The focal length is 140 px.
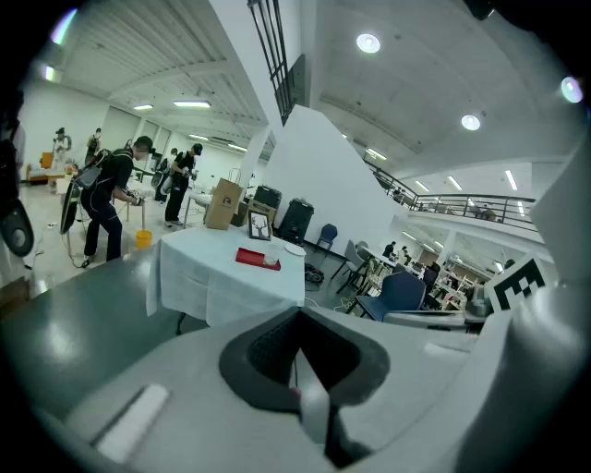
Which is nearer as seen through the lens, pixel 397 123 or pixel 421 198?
pixel 397 123

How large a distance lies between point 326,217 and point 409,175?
3.951m

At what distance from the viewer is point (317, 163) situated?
3.308 metres

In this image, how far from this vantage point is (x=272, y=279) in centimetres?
51.0

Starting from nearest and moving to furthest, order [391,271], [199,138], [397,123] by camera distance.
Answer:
[391,271] < [397,123] < [199,138]

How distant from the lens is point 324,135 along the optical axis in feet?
10.350

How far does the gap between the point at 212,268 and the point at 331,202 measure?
3.481 meters

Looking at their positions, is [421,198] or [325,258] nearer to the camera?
[325,258]

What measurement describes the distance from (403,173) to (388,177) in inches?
24.08

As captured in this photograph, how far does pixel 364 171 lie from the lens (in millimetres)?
3363

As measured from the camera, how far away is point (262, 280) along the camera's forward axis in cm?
47.9

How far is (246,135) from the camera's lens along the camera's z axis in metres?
3.721

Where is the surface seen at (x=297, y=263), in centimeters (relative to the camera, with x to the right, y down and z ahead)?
(0.6, 13.5, 73.7)

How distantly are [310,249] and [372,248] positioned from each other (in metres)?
1.907

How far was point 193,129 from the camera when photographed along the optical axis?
12.465 ft

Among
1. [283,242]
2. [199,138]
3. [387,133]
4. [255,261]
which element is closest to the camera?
[255,261]

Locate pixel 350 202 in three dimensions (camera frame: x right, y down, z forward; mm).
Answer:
(1436, -958, 3527)

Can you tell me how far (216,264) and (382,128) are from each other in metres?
5.545

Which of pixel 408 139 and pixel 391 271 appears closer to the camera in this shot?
pixel 391 271

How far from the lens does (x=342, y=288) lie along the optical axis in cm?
191.7

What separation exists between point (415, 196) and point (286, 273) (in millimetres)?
6712

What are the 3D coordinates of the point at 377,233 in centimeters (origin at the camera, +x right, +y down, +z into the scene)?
(233.7, -15.5, 372.1)

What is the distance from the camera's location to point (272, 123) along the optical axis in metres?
2.574
